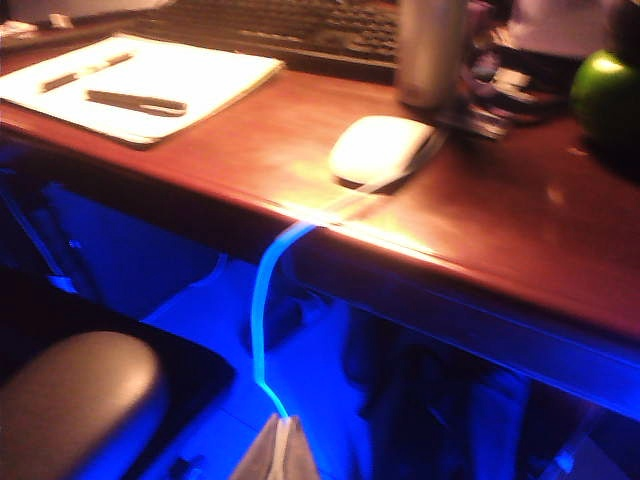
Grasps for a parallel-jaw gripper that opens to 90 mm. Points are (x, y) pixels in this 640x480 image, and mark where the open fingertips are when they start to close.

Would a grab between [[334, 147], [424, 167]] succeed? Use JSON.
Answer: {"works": true}

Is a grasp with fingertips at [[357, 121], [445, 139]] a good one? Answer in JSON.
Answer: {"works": false, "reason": "off_balance"}

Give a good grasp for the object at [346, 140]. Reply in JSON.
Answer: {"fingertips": [[332, 146], [430, 165]]}

